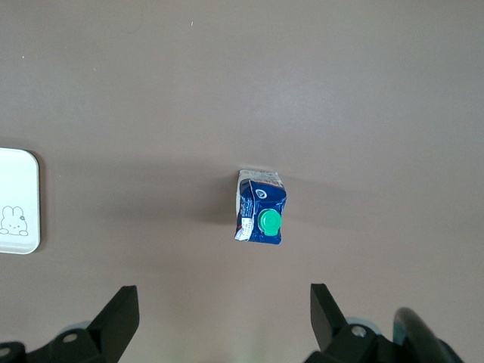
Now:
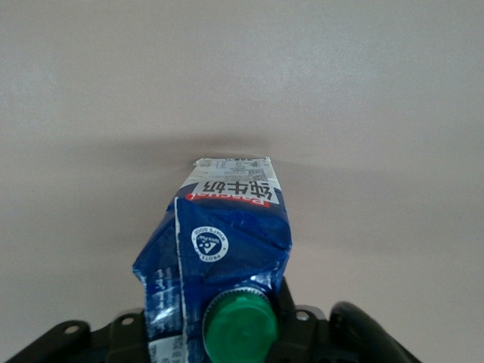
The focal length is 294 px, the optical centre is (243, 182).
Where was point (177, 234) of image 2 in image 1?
[251, 189]
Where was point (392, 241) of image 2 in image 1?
[337, 221]
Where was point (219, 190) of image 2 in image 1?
[260, 180]
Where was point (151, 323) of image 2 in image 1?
[243, 212]
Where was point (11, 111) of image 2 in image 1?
[148, 138]
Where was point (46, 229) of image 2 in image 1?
[153, 201]
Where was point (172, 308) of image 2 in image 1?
[251, 209]
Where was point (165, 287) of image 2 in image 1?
[249, 203]
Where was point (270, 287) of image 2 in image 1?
[279, 207]
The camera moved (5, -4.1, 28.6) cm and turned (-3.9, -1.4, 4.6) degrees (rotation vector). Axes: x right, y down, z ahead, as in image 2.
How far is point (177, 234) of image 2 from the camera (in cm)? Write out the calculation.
Match in image 1: (251, 189)
Lens distortion: small
Without the rotation = (251, 189) rotated by (3.9, 1.4, -4.6) degrees = (258, 168)
Parallax in x = 258 − 177 = 81 px
Pixels from centre = 258 − 243 = 15 px
Depth = (focal length × move right − pixels from centre × move ahead) ÷ parallax = (294 × 5 − 15 × 28.6) ÷ 81 = (1470 − 429) ÷ 81 = 1041 ÷ 81 = 12.9 cm
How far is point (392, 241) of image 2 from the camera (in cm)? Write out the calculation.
Match in image 1: (337, 221)
Lens distortion: small
Without the rotation = (337, 221) rotated by (3.9, 1.4, -4.6) degrees = (346, 193)
Parallax in y = 193 − 241 = -48 px
Pixels from centre = 193 − 182 = 11 px
Depth = (focal length × move down − pixels from centre × move ahead) ÷ parallax = (294 × (-4.1) − 11 × 28.6) ÷ (-48) = (-1205.4 − 314.6) ÷ (-48) = -1520 ÷ (-48) = 31.7 cm
